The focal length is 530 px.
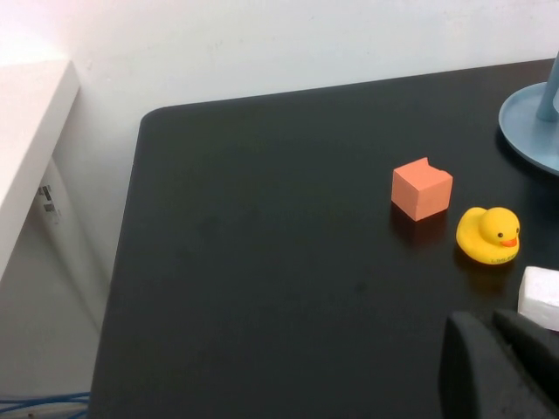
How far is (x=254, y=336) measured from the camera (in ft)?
1.30

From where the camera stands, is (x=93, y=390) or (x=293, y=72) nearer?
(x=93, y=390)

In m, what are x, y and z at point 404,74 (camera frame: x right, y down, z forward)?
(0.162, -0.185, 0.703)

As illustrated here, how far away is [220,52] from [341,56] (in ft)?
0.50

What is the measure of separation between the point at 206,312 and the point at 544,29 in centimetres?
56.9

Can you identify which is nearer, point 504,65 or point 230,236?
point 230,236

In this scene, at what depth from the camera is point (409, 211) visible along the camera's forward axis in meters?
0.48

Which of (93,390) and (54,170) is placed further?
(54,170)

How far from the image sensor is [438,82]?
67.3 cm

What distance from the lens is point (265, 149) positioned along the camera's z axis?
58.9 cm

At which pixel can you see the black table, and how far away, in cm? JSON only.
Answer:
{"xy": [262, 262], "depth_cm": 45.4}

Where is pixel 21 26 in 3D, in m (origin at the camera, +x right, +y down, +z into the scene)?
(-0.299, -0.217, 0.615)

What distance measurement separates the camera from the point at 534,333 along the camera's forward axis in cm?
10.1

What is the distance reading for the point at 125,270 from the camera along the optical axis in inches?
18.17

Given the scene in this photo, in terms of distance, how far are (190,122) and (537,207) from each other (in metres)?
0.39

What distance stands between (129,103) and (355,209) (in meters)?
0.36

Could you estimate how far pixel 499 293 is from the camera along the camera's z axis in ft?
1.34

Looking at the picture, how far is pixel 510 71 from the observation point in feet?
2.23
